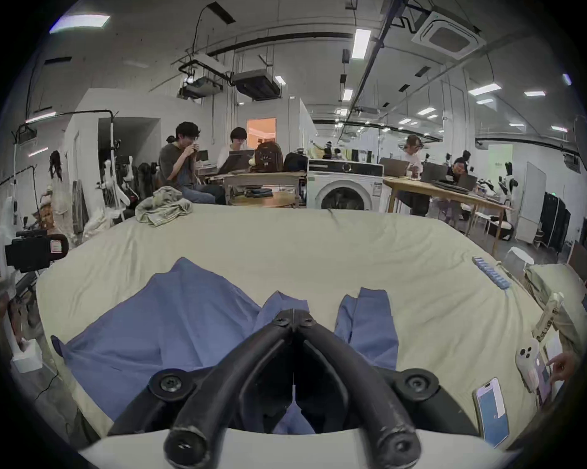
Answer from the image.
### So is the surface at (272, 184) further from the camera than 0.9 m, would you say? Reply YES or NO.
YES

### So is the surface at (286, 138) further from the camera than 10 m, would you say? Reply YES or NO.
NO

### So is the surface at (284, 133) further from the camera than 3 m, would you say? Reply YES or NO.
YES

### So is the surface at (292, 86) further from the camera than 2.3 m, would you say? Reply YES or NO.
YES

### So is the surface at (228, 104) further from the camera than 9 m, would you say? Reply YES or NO.
NO

### So is the surface at (344, 235) further from the camera than 1 m, would you say? Reply YES or NO.
NO

### distance from camera to the surface at (264, 298)? Answer in a sentence.
The camera depth at the surface at (264, 298) is 0.35 m.

